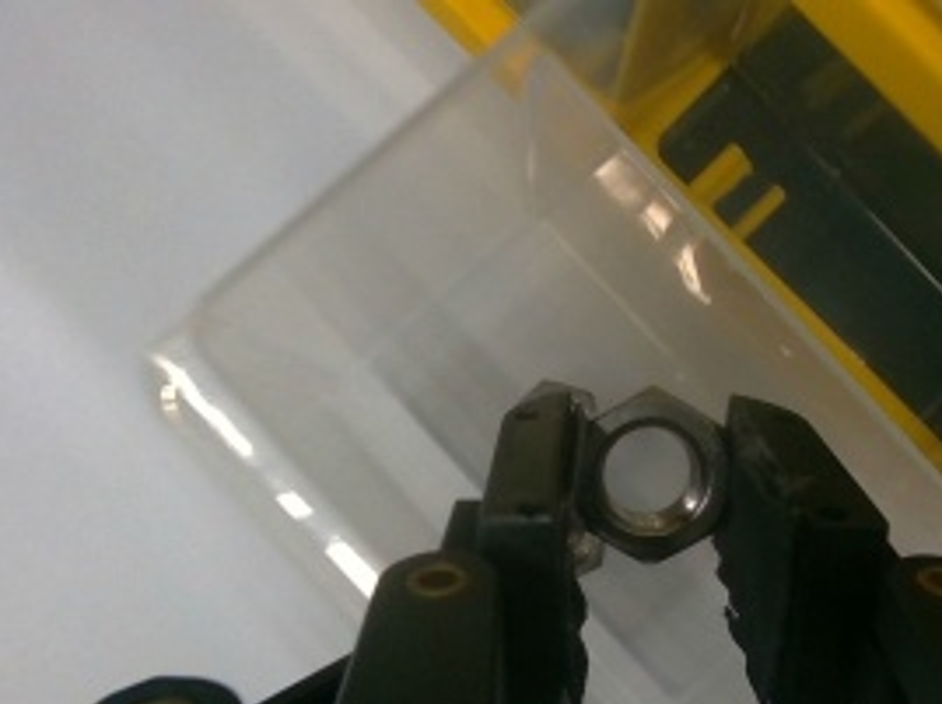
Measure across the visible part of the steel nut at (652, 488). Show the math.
Physical span: about 1.9 cm
Endpoints: (636, 559), (673, 398)
Span in pixels = sqrt((673 - 636)^2 + (559 - 398)^2) = 165 px
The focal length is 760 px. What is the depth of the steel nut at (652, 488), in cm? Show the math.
Depth = focal length * physical span / span in pixels = 760 * 1.9 / 165 = 8.8 cm
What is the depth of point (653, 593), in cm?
20.9
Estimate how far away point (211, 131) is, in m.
0.21
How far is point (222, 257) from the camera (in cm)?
20.9
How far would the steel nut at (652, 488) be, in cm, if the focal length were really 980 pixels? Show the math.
Depth = focal length * physical span / span in pixels = 980 * 1.9 / 165 = 11.3 cm
